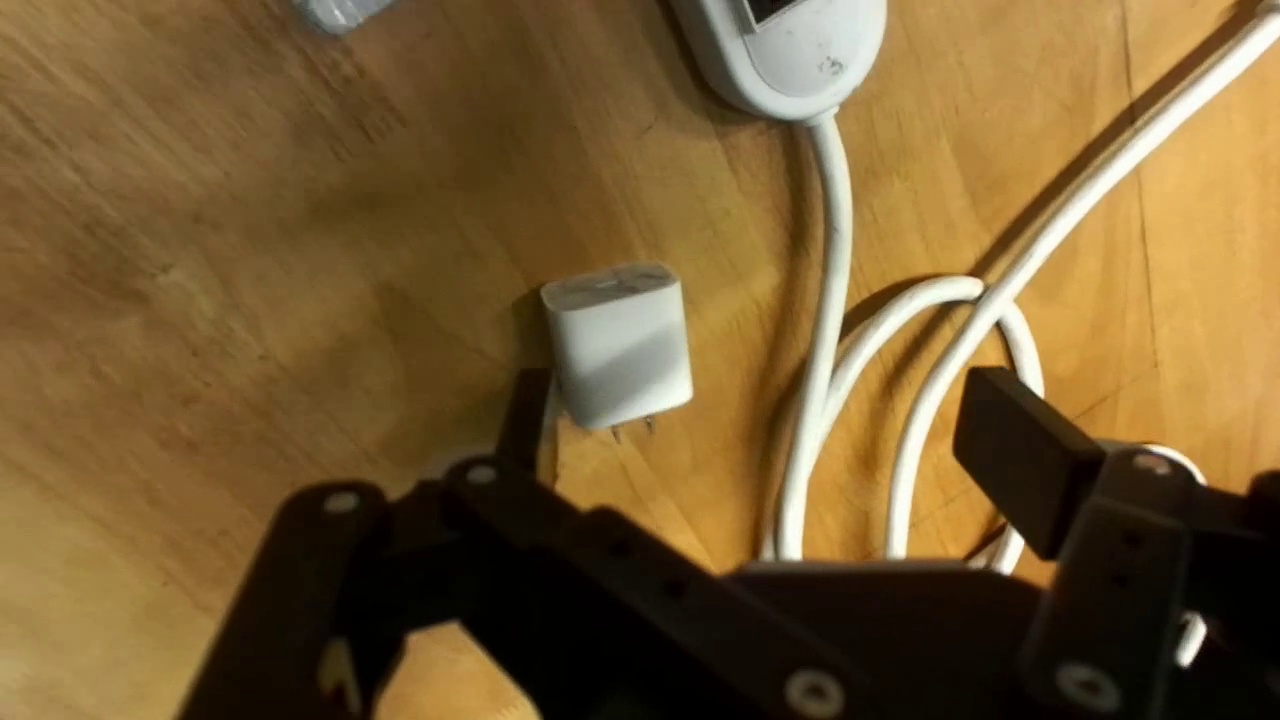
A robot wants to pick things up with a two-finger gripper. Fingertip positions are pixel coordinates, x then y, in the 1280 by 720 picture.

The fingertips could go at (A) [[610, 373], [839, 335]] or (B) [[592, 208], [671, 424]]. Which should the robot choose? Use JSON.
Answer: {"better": "B", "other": "finger_hits_object"}

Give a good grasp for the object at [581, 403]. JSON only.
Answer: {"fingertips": [[515, 359], [696, 312]]}

